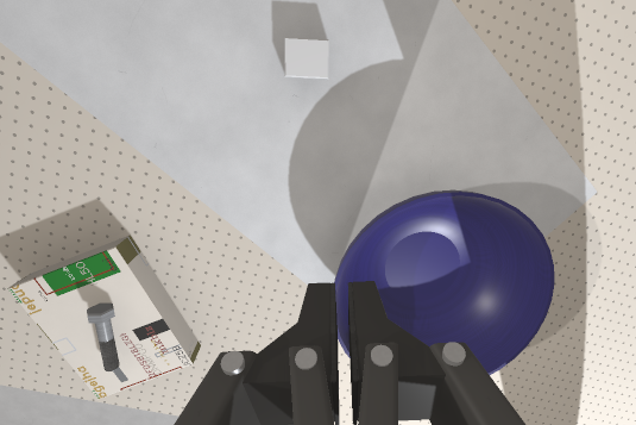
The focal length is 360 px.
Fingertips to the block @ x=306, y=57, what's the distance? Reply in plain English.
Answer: Distance is 23.1 centimetres.
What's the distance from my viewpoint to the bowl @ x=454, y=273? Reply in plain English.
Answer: It's 36.8 centimetres away.
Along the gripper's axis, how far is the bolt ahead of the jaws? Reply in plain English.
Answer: 11.8 centimetres.
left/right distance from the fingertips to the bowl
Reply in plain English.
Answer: 11.7 centimetres to the right to line up with the bowl.
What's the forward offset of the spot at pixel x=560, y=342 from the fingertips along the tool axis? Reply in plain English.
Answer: The spot at pixel x=560, y=342 is 15.2 centimetres ahead.
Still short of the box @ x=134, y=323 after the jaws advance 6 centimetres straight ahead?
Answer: Yes
